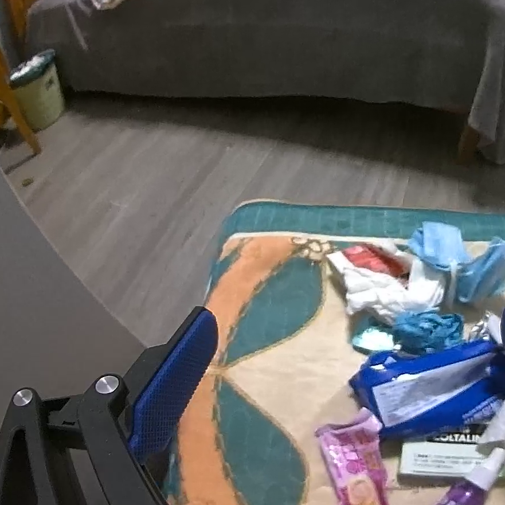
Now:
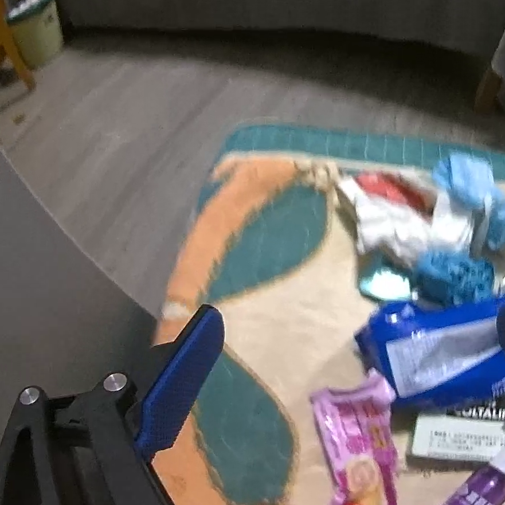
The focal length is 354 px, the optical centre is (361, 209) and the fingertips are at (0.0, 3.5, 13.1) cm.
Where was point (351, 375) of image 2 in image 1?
[347, 412]
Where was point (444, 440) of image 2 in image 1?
[426, 461]
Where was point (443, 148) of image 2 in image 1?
[418, 216]
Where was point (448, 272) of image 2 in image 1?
[419, 328]
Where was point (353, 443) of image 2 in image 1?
[352, 466]
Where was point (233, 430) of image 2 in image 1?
[254, 461]
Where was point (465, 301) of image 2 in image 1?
[436, 350]
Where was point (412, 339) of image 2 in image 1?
[394, 382]
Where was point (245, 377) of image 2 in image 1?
[261, 418]
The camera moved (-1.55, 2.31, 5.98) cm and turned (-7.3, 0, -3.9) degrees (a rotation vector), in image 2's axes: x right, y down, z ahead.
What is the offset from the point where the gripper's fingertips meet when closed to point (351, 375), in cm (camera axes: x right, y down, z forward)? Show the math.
In image 1: (347, 412)
Lens distortion: too large to triangulate
Depth ~ 23.3 cm
Right of the camera ~ -0.7 cm
Down from the camera ~ 11.8 cm
Offset = (right, down, depth) - fingertips = (-0.7, 11.8, 23.3) - (0.0, 3.5, 13.1) = (-0.7, 8.3, 10.2) cm
Would the fingertips close on that exact spot? no
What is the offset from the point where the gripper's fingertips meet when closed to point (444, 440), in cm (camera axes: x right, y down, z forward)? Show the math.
In image 1: (426, 461)
Lens distortion: too large to triangulate
Depth ~ 19.1 cm
Right of the camera ~ 5.5 cm
Down from the camera ~ 15.1 cm
Offset = (right, down, depth) - fingertips = (5.5, 15.1, 19.1) - (0.0, 3.5, 13.1) = (5.5, 11.6, 6.0) cm
Would the fingertips close on that exact spot? no
